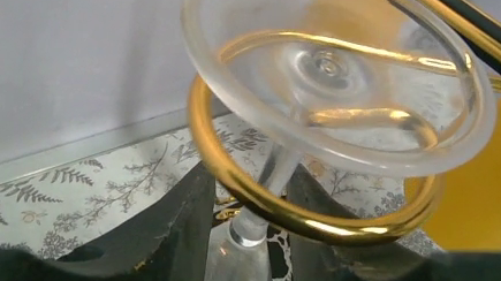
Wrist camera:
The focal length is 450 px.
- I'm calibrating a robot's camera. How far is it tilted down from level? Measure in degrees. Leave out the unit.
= 47
